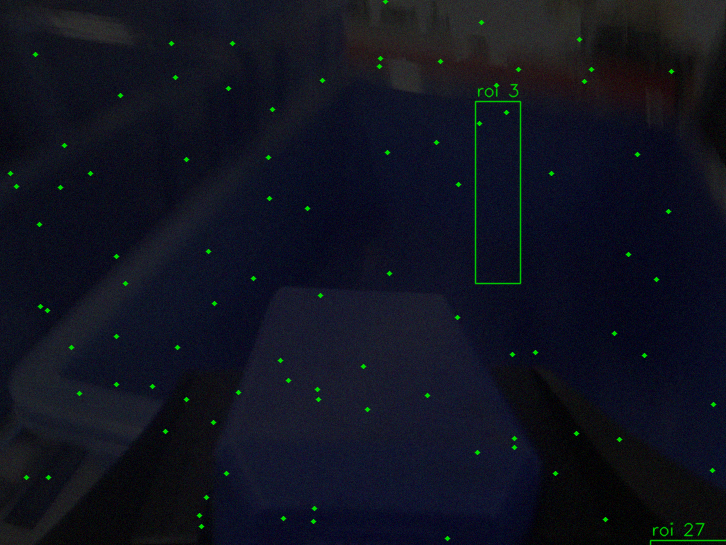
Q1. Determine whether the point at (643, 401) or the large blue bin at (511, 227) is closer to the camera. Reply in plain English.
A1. the point at (643, 401)

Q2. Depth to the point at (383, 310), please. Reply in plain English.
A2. About 11.0cm.

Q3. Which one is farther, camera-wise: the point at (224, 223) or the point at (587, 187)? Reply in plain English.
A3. It would be the point at (587, 187).

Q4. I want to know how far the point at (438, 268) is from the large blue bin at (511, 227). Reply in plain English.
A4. About 10.8cm, straight-line.

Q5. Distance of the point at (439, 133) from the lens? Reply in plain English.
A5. Roughly 60.4cm.

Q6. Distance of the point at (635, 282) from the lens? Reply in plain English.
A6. Roughly 53.4cm from the viewpoint.

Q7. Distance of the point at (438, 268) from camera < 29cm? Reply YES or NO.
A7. NO

